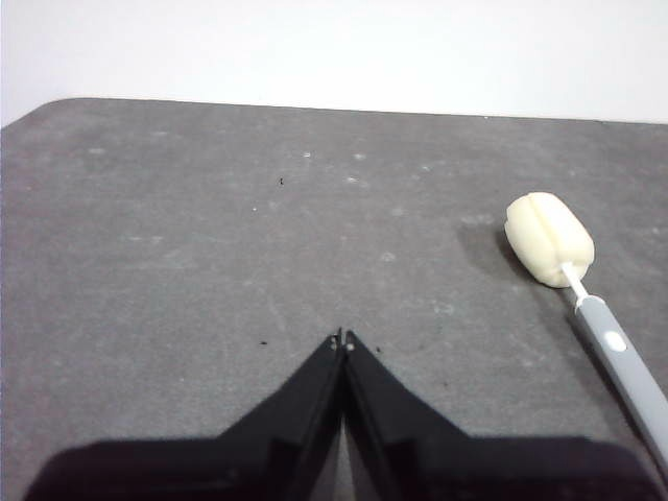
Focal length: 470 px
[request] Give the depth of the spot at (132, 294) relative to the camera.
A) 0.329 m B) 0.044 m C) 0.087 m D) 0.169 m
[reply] A
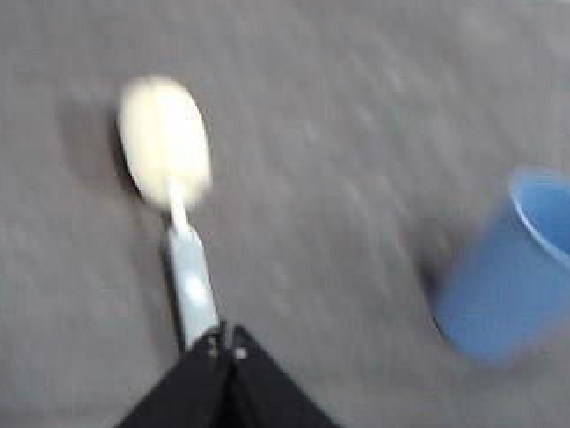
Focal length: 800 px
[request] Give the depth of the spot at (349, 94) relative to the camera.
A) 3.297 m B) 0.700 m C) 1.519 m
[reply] B
